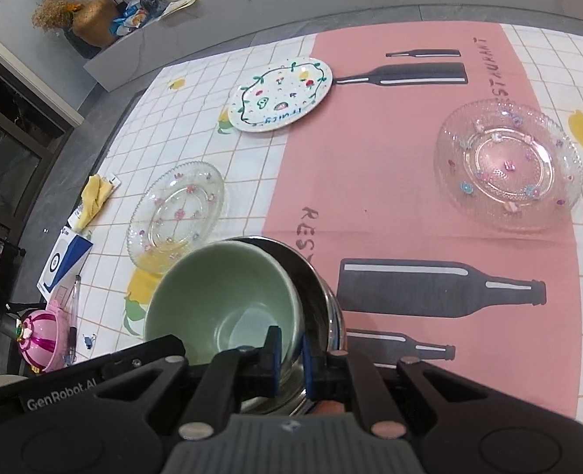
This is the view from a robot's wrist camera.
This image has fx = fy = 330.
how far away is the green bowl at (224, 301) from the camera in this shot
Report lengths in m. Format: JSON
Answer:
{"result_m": 0.186}
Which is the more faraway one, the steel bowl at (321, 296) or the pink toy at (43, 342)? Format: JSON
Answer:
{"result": "pink toy"}
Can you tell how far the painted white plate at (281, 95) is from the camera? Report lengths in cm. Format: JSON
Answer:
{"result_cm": 39.8}
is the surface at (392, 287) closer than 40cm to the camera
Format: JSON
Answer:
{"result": true}
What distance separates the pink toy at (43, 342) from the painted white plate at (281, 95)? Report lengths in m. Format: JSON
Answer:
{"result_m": 0.456}
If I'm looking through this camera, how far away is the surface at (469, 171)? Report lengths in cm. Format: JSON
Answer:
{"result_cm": 26.3}
